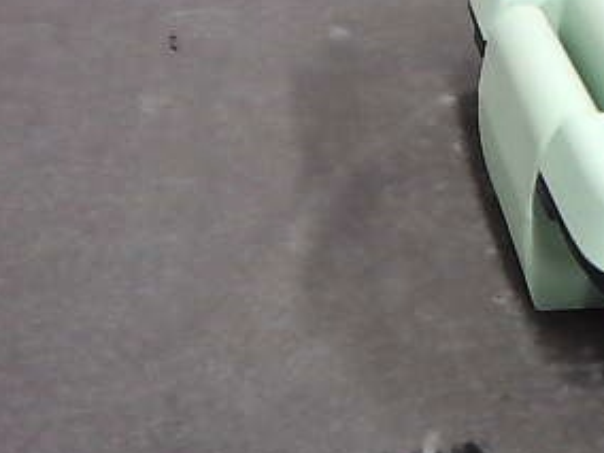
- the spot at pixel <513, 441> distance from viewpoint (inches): 10.4
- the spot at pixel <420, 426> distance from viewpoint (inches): 10.6
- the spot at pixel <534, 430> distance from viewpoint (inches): 10.5
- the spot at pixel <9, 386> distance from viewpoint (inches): 11.3
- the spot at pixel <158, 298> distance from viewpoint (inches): 12.4
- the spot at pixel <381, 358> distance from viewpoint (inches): 11.5
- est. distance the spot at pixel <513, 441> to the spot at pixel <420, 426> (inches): 1.0
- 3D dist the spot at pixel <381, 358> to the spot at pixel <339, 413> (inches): 1.0
